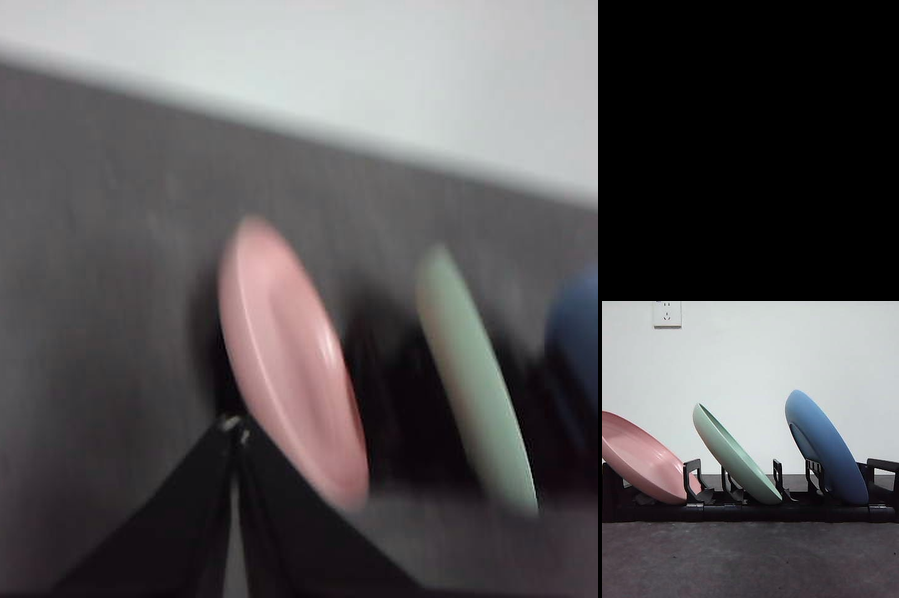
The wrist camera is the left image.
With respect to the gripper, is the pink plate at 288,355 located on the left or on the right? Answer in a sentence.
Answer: Relative to the gripper, the pink plate at 288,355 is on the right.
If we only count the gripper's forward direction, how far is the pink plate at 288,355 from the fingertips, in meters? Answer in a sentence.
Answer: Only counting the approach direction, the pink plate at 288,355 is forward of the fingertip plane by 0.269 m.
